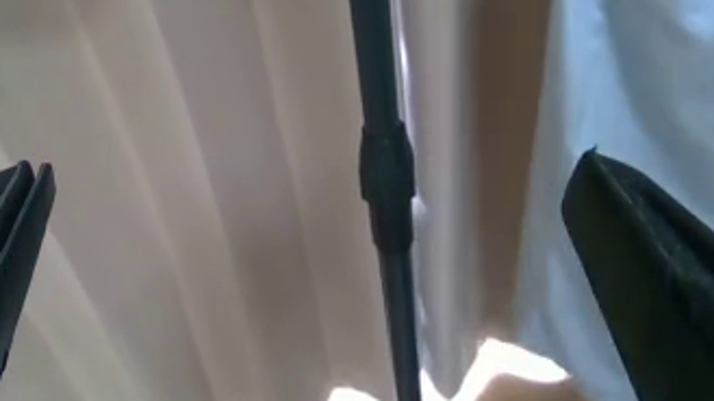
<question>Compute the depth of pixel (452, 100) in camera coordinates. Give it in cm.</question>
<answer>64.7</answer>
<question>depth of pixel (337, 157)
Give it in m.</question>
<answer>0.668</answer>
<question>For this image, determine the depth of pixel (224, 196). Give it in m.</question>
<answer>0.652</answer>
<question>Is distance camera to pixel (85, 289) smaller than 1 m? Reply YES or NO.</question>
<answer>YES</answer>
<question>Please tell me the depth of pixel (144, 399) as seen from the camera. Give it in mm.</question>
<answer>822</answer>
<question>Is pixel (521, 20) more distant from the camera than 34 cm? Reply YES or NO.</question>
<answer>YES</answer>
